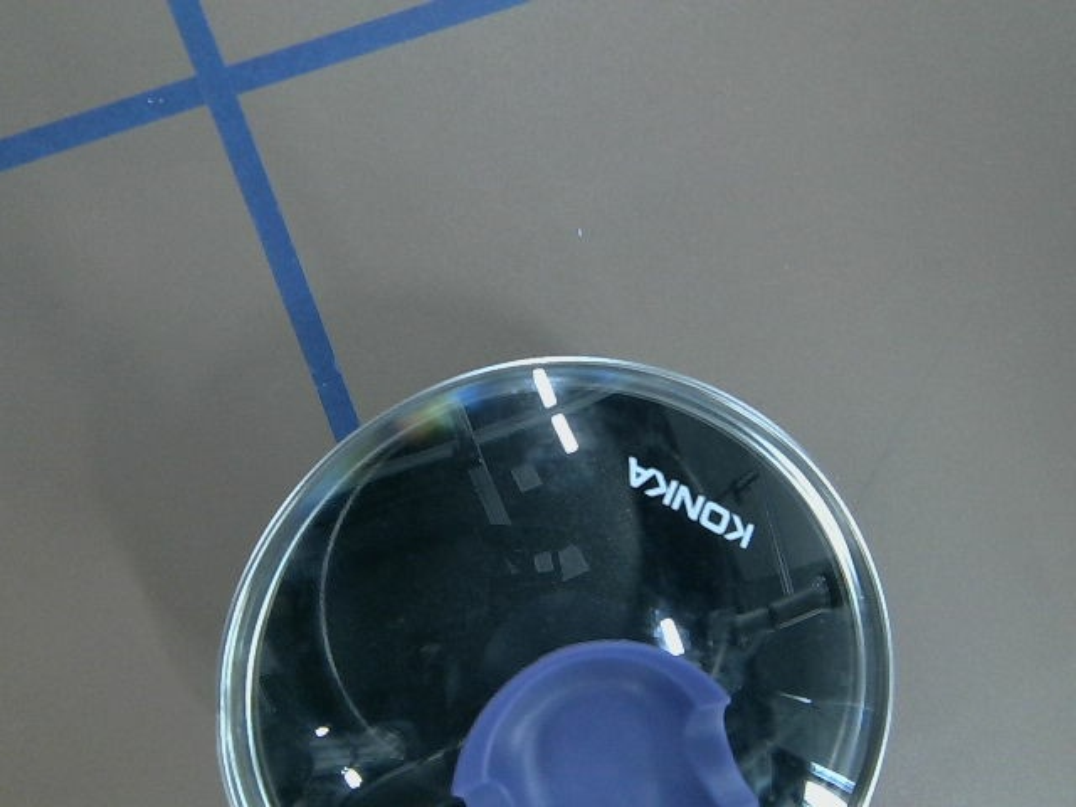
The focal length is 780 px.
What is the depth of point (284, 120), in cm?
26.8
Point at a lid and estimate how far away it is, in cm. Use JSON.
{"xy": [443, 538], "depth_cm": 22.4}
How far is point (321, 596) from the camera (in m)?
0.216
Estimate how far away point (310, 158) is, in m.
0.270
